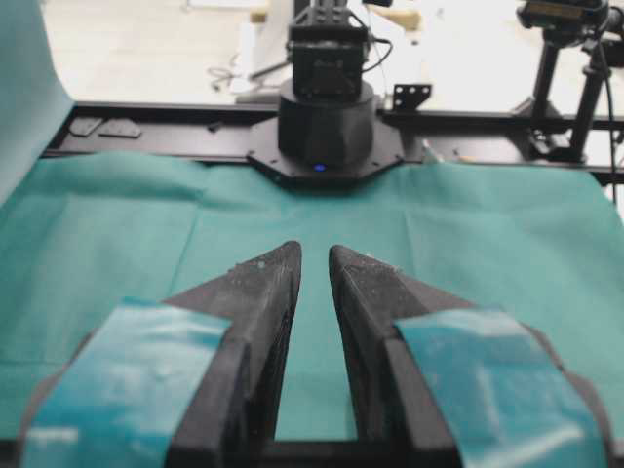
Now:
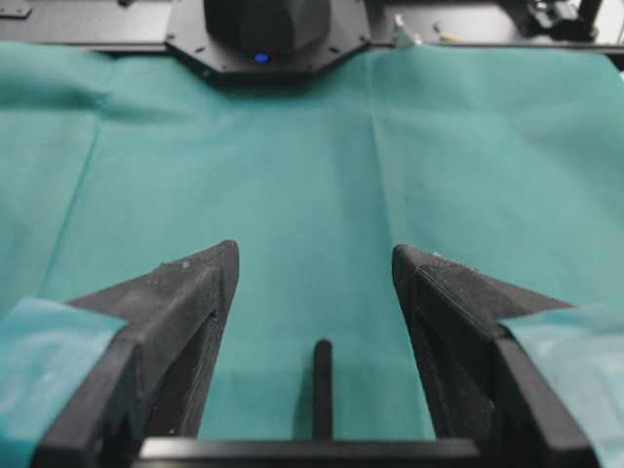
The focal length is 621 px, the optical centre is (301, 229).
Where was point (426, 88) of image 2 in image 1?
[447, 193]
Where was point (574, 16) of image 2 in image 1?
[567, 145]
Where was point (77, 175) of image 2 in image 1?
[183, 244]
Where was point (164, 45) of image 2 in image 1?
[246, 158]
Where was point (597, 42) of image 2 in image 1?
[586, 164]
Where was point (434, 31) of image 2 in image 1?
[454, 154]
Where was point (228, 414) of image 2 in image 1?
[299, 399]
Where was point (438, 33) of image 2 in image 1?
[457, 155]
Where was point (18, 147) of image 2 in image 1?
[138, 225]
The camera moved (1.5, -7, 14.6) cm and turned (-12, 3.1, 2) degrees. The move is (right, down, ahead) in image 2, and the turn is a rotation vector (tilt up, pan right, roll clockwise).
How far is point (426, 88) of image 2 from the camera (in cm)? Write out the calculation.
Same point in image 1: (447, 193)
Lens distortion: small
With the camera's turn undone = (447, 193) rotated by (12, -3.1, -2) degrees = (413, 55)
Disparity in y = 55 - 88 = -33 px
Pixels from centre = 55 - 229 = -174 px
Depth = (focal length * move down - pixels from centre * move ahead) / disparity = (621 * (-7) - (-174) * 14.6) / (-33) = (-4347 - (-2540.4)) / (-33) = -1806.6 / (-33) = 54.7 cm
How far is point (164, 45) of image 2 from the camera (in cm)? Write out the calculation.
Same point in image 1: (246, 158)
Lens distortion: small
With the camera's turn undone = (246, 158) rotated by (12, -3.1, -2) degrees = (203, 23)
Disparity in x = 203 - 164 = 39 px
Pixels from centre = 203 - 301 = -98 px
Depth = (focal length * move right - pixels from centre * move ahead) / disparity = (621 * 1.5 - (-98) * 14.6) / 39 = (931.5 - (-1430.8)) / 39 = 2362.3 / 39 = 60.6 cm
